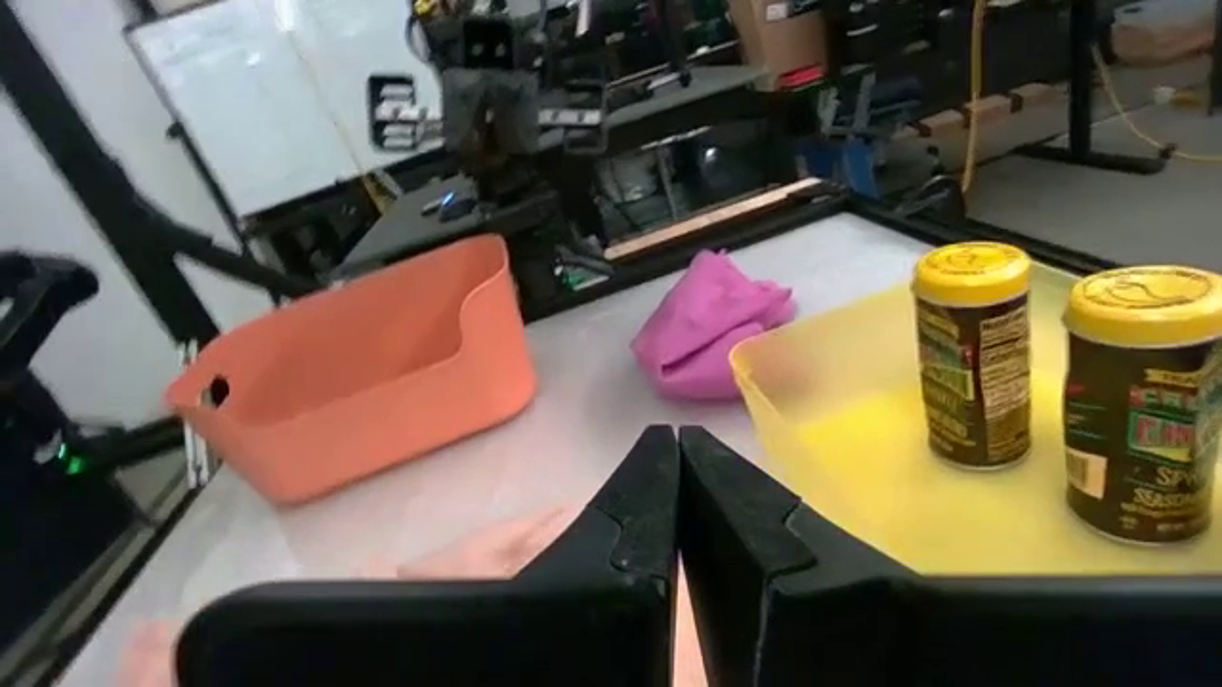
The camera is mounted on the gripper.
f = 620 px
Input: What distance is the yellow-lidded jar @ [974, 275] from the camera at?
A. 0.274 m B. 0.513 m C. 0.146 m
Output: A
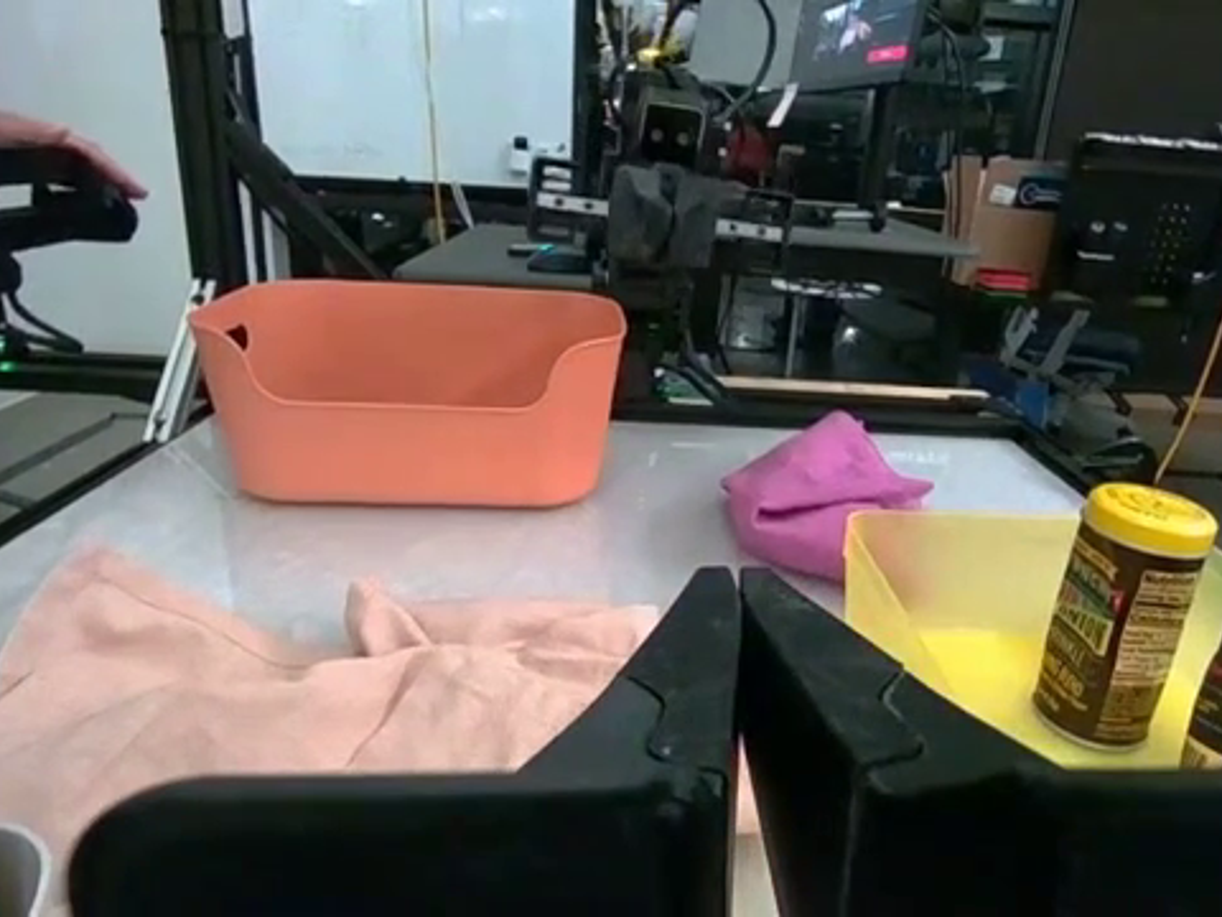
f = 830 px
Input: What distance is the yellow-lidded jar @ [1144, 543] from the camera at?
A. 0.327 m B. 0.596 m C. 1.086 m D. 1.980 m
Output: A
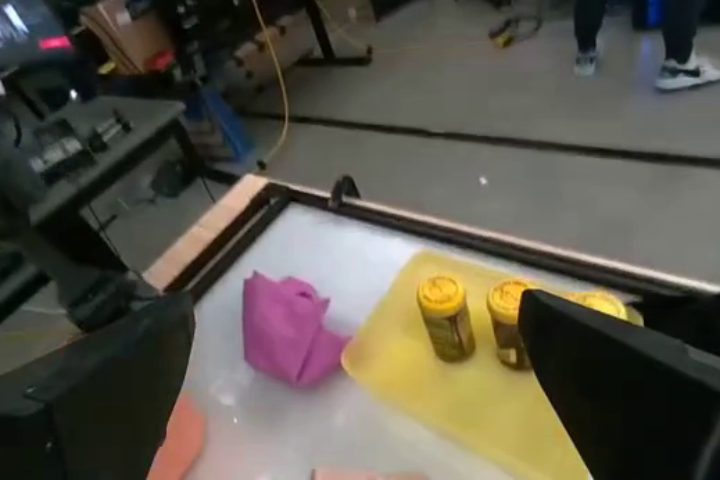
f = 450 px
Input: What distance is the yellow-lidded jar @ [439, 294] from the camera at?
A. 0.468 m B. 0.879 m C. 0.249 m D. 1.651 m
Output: A
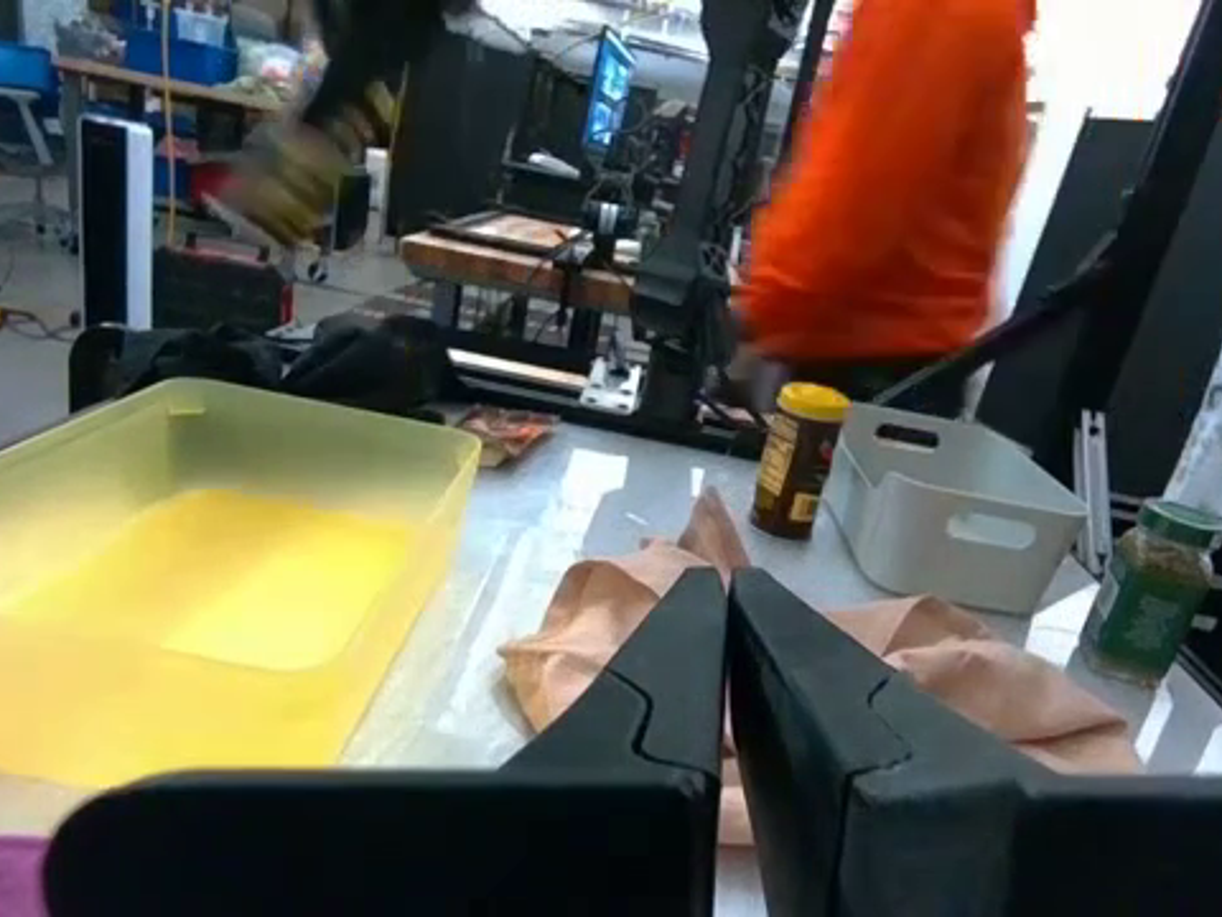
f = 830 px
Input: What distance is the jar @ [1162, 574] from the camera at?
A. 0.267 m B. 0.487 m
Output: B
